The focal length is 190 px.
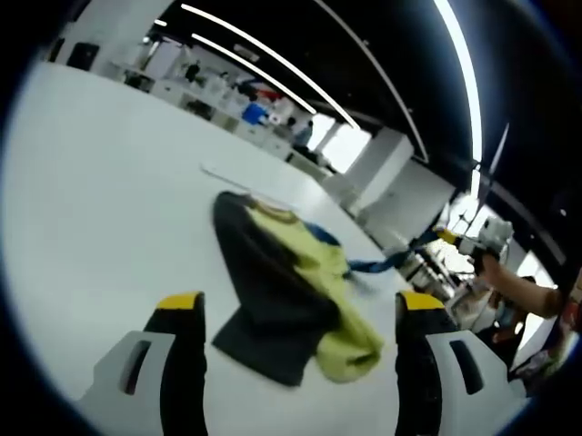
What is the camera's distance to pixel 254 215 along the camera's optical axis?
338mm

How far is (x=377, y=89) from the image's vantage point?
3076 millimetres

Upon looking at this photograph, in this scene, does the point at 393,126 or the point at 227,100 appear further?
the point at 393,126

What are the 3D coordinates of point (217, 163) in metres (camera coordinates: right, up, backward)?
(-0.201, 0.122, -0.441)

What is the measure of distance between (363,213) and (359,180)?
82.6 cm

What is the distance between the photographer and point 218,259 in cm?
21.2

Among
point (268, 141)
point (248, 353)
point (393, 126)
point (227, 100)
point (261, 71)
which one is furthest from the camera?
point (261, 71)

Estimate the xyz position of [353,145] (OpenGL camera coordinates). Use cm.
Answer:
(153.9, 189.8, -507.3)

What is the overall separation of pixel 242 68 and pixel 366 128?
4403 mm

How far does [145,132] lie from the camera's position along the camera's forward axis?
12.45 inches

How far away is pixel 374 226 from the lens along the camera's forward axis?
4.288 meters

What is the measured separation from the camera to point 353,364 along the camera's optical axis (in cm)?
15.8

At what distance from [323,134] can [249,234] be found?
20.214 ft

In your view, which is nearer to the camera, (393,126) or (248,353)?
(248,353)

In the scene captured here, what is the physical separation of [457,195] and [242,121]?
85.94 inches

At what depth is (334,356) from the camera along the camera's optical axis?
16.4cm

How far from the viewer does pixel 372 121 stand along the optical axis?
4463 millimetres

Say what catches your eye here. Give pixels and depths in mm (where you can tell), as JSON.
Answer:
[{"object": "garment", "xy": [291, 300], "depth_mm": 199}, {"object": "white table", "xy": [100, 200]}, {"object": "pale flat sheet", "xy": [241, 180], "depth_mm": 451}]
